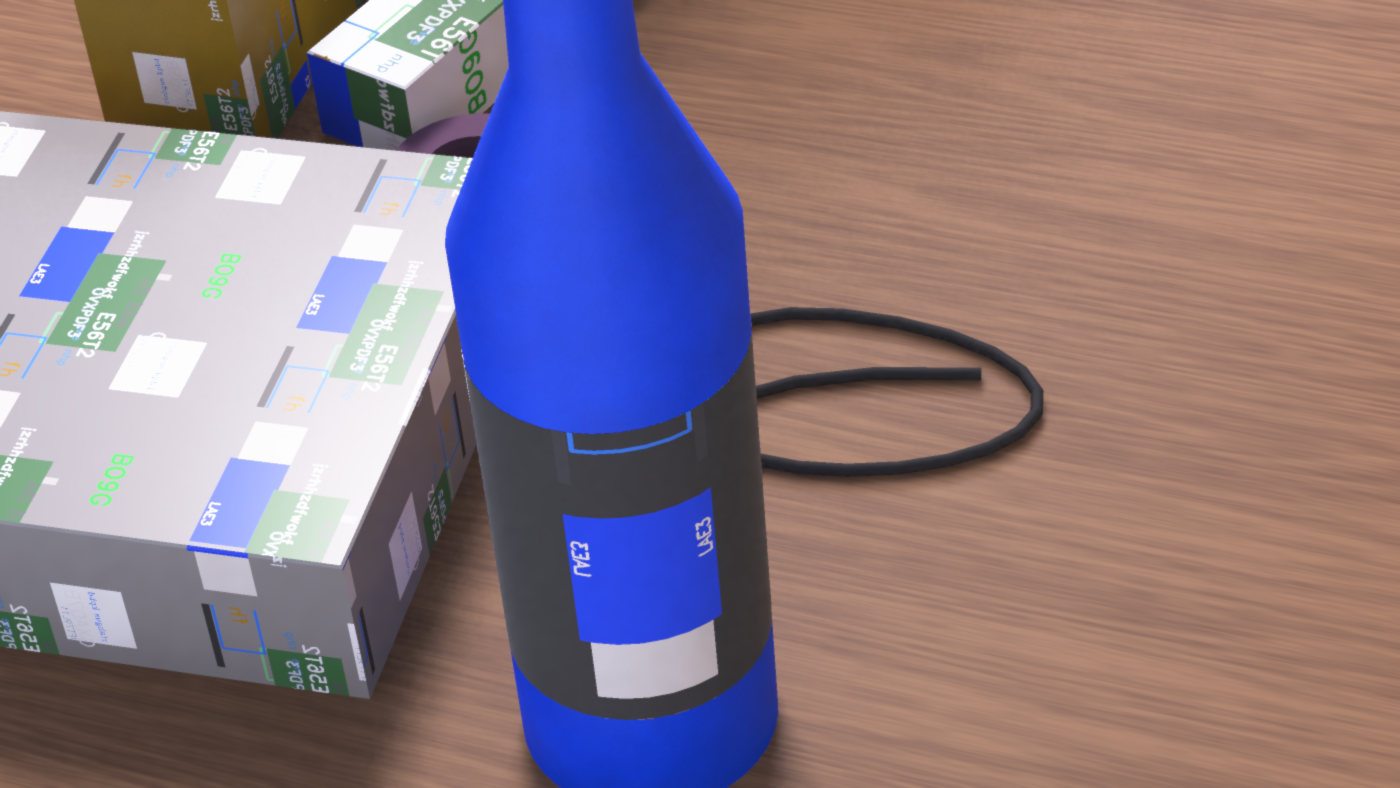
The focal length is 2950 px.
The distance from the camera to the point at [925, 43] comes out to 43.6 inches.
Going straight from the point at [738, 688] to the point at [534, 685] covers 2.3 inches.
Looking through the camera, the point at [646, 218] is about 28.1 inches away.
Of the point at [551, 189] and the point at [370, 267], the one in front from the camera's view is the point at [551, 189].
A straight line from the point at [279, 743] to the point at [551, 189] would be 9.5 inches long.
